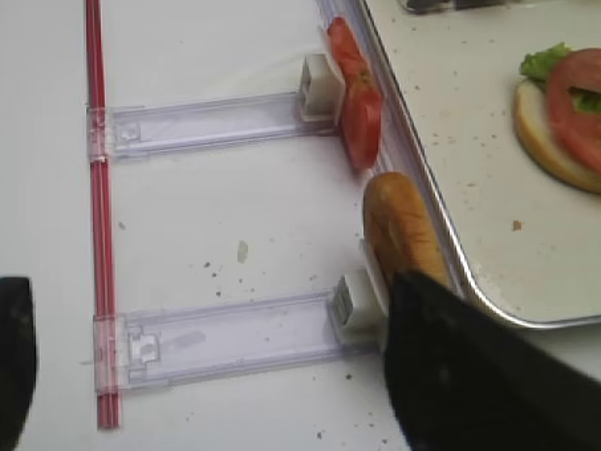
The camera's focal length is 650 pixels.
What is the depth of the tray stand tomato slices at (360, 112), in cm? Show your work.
Physical size ≈ 8.6 cm
Edge pixels: (348, 24), (368, 169)
Size in the image = √((368 - 348)² + (169 - 24)²) = 146 px
Distance = focal length · physical size / size in the image = 650 · 8.6 / 146 = 38.3 cm
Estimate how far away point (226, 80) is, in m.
0.431
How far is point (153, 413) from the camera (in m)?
0.315
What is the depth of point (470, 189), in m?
0.377
